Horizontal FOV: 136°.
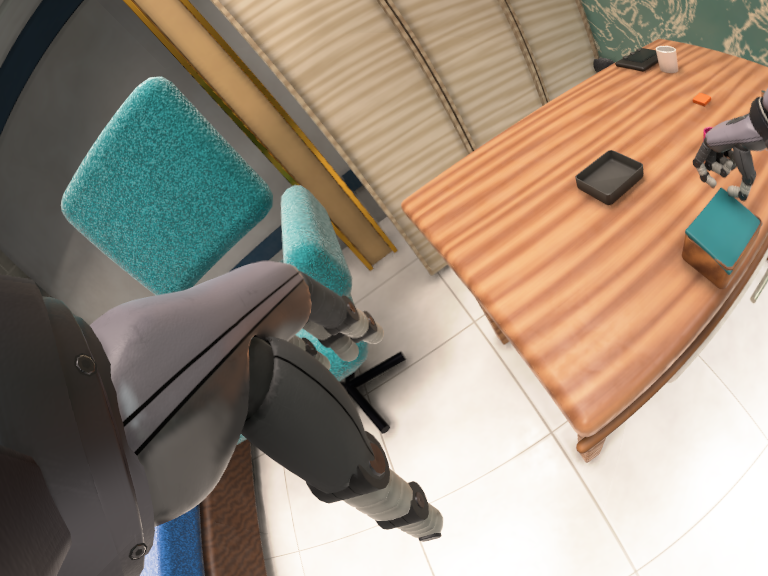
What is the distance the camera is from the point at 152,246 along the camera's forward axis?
0.97 metres

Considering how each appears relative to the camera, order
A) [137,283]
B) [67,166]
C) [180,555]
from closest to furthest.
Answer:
[180,555] < [67,166] < [137,283]

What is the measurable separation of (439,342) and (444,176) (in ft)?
2.76

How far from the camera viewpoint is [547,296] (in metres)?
0.45

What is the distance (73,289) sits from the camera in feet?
5.78

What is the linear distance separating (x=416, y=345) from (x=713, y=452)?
1.32 m

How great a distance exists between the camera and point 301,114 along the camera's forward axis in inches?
67.81

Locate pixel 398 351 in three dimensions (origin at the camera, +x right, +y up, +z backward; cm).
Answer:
(6.9, -30.4, -153.2)

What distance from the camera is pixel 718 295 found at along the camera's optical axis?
0.28m

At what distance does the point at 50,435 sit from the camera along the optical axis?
0.066 ft

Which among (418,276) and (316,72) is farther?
(418,276)

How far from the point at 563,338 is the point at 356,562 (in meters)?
1.22

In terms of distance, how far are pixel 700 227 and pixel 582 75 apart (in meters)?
1.48

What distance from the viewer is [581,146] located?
0.58 metres

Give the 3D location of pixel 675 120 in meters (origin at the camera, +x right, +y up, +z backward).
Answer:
(0.666, 0.383, -0.455)

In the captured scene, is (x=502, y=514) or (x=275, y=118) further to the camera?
(x=275, y=118)

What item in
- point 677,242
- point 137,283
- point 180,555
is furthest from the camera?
point 137,283

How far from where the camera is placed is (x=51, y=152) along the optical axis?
1.19m

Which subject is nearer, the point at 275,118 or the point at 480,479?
the point at 480,479

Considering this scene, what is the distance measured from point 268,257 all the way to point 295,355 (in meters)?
2.28

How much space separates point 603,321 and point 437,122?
1.10 metres

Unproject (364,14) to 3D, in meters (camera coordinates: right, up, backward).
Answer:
(-0.069, 0.973, -0.866)

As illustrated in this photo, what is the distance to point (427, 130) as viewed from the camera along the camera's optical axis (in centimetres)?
120.9
